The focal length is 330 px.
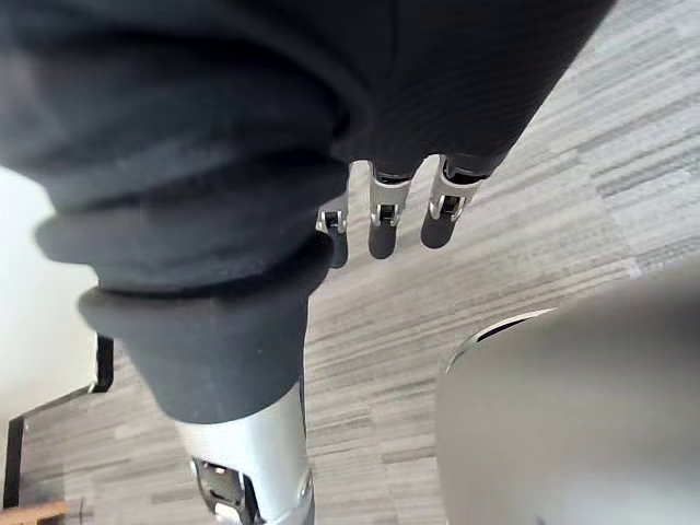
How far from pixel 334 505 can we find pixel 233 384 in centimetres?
68.1

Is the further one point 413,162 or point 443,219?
point 443,219

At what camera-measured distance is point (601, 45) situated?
19.93 inches

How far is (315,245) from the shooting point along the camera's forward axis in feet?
0.225

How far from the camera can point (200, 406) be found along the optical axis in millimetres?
67

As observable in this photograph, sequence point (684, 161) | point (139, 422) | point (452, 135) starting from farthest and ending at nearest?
point (139, 422)
point (684, 161)
point (452, 135)

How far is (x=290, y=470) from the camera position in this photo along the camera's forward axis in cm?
8.3

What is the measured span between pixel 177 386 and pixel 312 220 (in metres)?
0.042

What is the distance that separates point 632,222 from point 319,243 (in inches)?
23.24

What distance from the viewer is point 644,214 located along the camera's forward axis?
1.531 ft

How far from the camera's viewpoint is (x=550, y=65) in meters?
0.062

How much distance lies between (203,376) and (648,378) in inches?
6.51

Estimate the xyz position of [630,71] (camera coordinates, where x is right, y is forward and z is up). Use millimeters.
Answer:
(431, 482, 308)

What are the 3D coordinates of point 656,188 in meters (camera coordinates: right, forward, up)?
(0.441, 0.457, 0.125)

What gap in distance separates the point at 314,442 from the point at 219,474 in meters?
0.637

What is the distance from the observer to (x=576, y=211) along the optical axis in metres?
0.504

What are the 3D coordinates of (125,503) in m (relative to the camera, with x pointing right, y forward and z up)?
(-0.547, 0.825, -0.571)

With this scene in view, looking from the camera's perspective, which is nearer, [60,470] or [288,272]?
[288,272]

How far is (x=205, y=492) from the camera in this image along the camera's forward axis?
0.079 meters

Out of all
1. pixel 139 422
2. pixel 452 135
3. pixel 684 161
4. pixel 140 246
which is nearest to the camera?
pixel 140 246

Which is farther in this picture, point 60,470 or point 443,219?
point 60,470

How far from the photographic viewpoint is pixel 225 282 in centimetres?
5.7

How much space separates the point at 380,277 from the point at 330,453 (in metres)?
0.347
